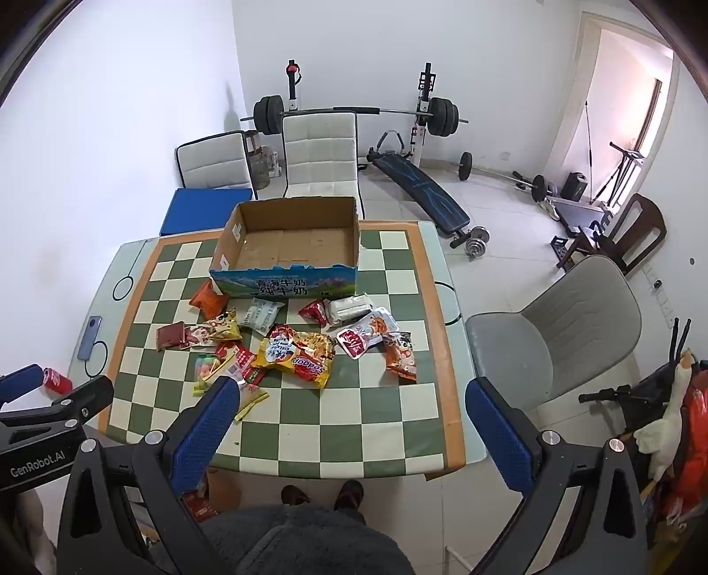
Does the spot at (271, 393) or the spot at (516, 124) sit farther from the camera?
the spot at (516, 124)
Does the spot at (370, 487) or the spot at (307, 146) sit farther from the camera?
the spot at (307, 146)
Does the spot at (491, 229) or the spot at (309, 162) sit farther from the camera?
the spot at (491, 229)
I want to know how far the spot at (411, 275) is from the camera.
0.73 m
How far is the spot at (307, 146) from the spot at (370, 487)?
1.76 m
Roughly how far is the spot at (309, 162) from the spot at (491, 229) in the actual scene?
1.58 m
